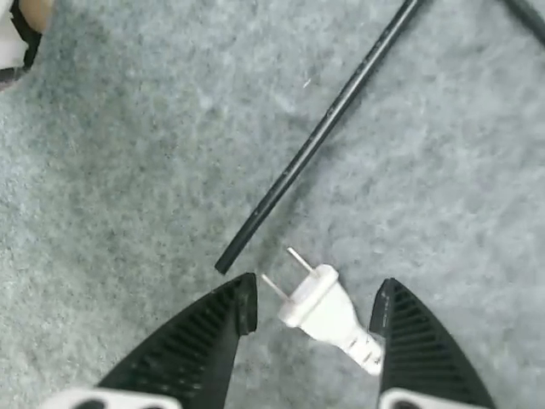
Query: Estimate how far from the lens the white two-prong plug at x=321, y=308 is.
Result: Roughly 13.9 cm.
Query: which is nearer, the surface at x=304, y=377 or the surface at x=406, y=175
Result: The surface at x=406, y=175.
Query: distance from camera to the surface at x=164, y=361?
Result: Roughly 8.7 cm.
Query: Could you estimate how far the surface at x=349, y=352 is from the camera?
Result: Roughly 14.6 cm.
